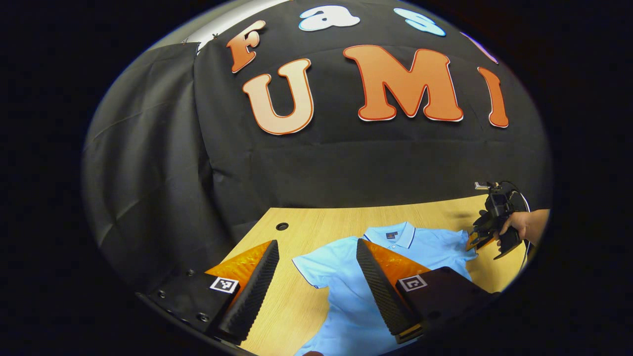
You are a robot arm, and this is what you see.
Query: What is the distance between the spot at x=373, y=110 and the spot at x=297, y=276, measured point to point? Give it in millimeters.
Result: roughly 629 millimeters
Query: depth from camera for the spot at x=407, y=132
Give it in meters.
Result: roughly 0.450 meters
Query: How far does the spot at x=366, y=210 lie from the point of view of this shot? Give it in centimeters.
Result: roughly 64.4 centimeters
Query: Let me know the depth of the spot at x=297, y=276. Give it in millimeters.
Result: roughly 387 millimeters
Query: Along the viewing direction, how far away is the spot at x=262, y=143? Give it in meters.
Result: roughly 0.636 meters
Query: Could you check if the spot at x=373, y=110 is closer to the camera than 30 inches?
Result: yep
